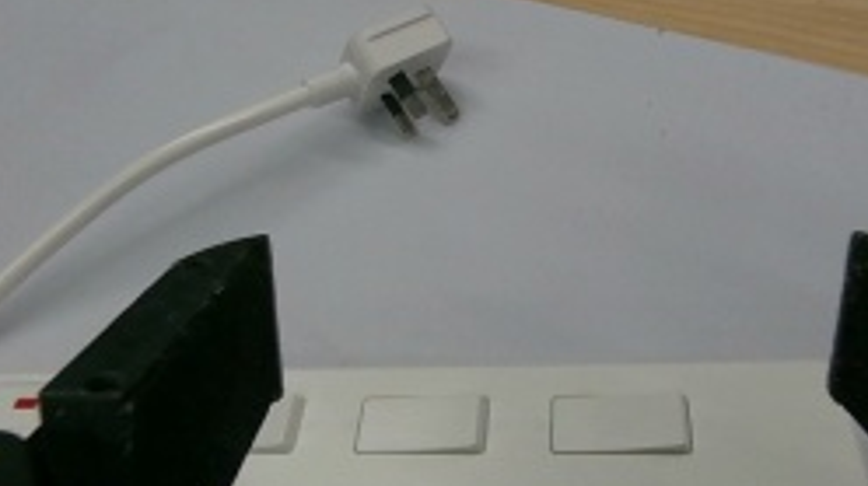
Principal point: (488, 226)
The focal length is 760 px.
> Where would the power switch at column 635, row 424 be in the camera's coordinate system (x right, y down, z forward)? Give x, y, z in centimetres.
(3.2, 4.3, 16.4)
> Hey, could you tell me where the plug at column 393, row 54 sits relative to the gripper camera? Give me x, y, z in centimetres, with the axes defined as x right, y down, z forward.
(-3.2, -5.8, 25.7)
